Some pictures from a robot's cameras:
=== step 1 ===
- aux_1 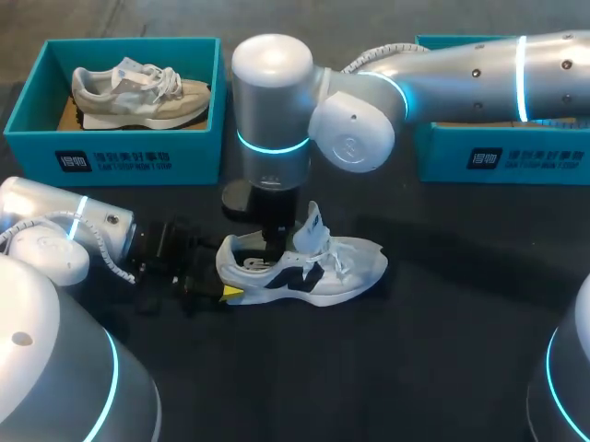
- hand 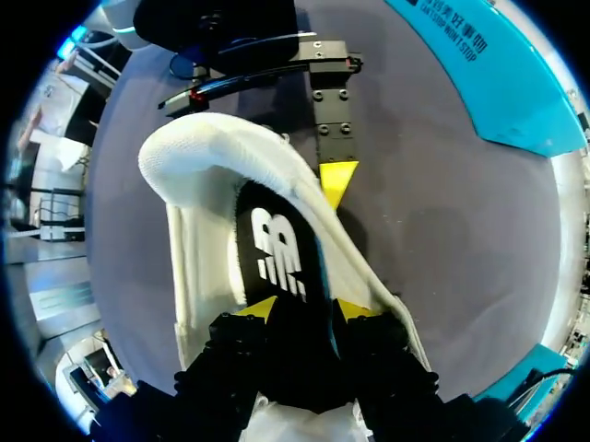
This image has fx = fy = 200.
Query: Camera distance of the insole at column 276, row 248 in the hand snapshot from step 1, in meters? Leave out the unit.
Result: 0.12
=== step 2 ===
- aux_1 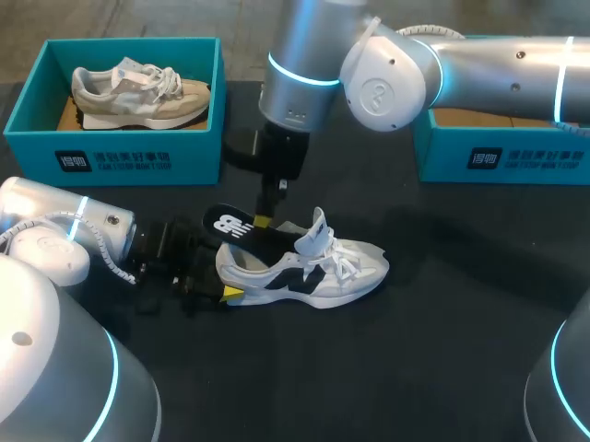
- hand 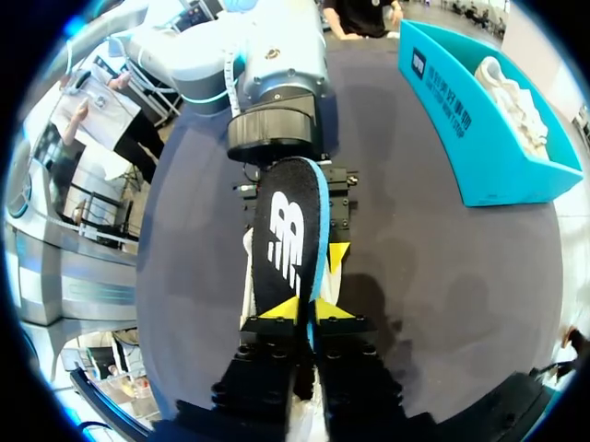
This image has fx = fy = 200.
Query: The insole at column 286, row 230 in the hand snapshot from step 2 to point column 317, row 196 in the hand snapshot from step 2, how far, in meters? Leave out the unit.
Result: 0.03
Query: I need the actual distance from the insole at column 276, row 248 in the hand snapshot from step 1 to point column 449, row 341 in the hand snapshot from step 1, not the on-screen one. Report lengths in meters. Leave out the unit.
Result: 0.21
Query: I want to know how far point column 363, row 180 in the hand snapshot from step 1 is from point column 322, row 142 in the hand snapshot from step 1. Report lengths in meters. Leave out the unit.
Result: 0.07
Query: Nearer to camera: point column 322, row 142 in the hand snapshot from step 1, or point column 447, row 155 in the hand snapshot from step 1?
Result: point column 322, row 142 in the hand snapshot from step 1
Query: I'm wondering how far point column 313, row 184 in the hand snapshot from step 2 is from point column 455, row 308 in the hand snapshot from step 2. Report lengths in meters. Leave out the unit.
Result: 0.24
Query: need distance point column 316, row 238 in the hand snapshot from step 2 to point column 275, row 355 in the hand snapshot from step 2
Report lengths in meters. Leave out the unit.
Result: 0.06
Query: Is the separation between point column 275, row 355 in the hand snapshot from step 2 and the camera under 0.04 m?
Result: No.
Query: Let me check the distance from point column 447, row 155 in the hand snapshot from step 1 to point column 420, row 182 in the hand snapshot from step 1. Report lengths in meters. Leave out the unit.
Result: 0.05
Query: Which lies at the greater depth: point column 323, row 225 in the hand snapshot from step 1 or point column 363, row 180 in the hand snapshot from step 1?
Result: point column 363, row 180 in the hand snapshot from step 1
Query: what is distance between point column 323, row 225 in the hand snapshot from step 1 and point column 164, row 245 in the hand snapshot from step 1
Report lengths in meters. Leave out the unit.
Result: 0.17
